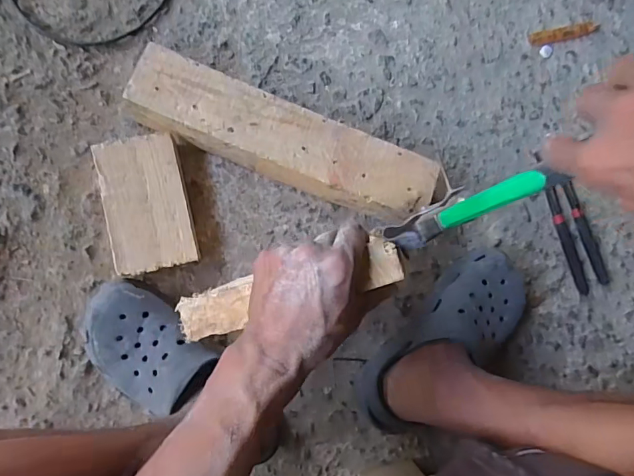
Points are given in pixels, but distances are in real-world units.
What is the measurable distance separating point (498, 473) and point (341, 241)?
0.255 meters

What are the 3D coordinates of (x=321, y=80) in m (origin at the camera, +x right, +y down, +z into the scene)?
(0.006, -0.230, 0.659)

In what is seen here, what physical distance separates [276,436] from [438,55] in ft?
1.934

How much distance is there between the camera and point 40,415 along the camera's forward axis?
55.7cm

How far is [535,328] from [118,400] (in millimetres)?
600

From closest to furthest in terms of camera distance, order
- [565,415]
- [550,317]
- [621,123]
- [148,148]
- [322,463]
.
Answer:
[621,123], [565,415], [148,148], [322,463], [550,317]

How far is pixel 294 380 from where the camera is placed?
32.7 cm

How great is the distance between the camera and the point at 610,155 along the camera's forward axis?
0.230 meters

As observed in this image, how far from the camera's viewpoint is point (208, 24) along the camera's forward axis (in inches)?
25.13

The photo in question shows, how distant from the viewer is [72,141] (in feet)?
1.923

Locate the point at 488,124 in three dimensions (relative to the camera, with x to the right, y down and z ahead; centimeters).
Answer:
(26.1, -17.3, 70.2)

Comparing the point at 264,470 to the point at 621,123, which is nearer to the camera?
the point at 621,123

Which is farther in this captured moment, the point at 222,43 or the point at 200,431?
the point at 222,43

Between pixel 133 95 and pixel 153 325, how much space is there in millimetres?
273

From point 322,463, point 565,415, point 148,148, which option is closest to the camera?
point 565,415

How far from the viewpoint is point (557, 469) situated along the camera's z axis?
1.435 ft

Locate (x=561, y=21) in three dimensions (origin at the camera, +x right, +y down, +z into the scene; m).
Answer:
(0.382, -0.340, 0.727)

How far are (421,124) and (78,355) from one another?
0.573m

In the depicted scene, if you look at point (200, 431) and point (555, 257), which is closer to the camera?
point (200, 431)

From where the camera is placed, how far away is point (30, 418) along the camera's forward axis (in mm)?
553

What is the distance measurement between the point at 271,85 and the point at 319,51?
0.094 m

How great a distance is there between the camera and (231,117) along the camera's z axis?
0.545 meters

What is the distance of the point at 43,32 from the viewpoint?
59.0cm
